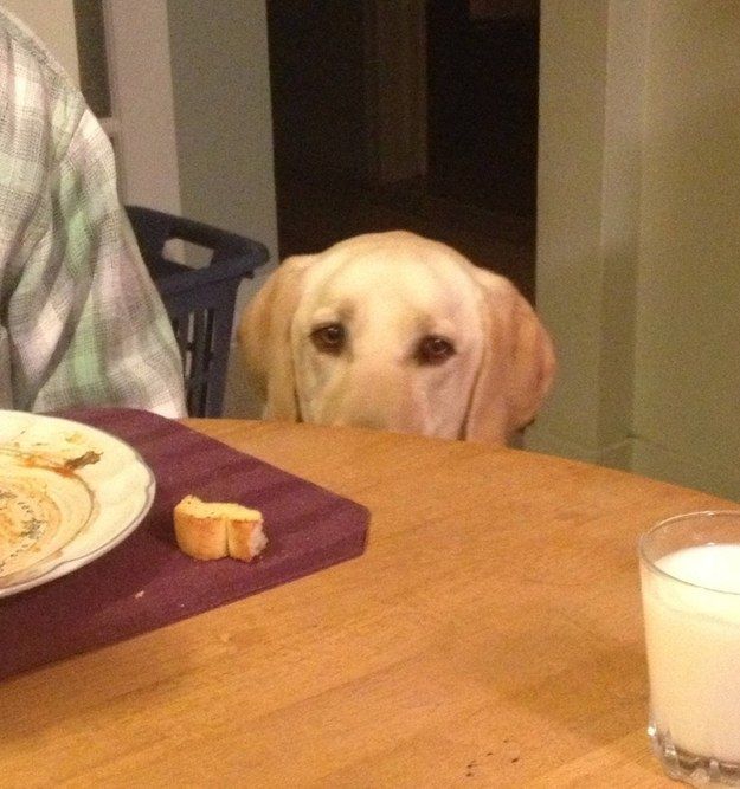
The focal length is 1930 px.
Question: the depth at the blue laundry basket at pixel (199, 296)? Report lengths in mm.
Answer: I'd say 1851 millimeters.

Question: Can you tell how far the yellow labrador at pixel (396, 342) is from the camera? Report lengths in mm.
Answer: Approximately 1493 millimeters.

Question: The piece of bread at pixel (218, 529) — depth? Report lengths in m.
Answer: It's 1.047 meters away.

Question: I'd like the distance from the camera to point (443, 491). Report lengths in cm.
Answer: Roughly 113.6 centimeters.

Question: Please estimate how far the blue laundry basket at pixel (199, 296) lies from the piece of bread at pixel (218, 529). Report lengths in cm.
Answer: My estimate is 82.6 centimeters.

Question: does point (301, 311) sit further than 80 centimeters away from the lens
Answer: Yes

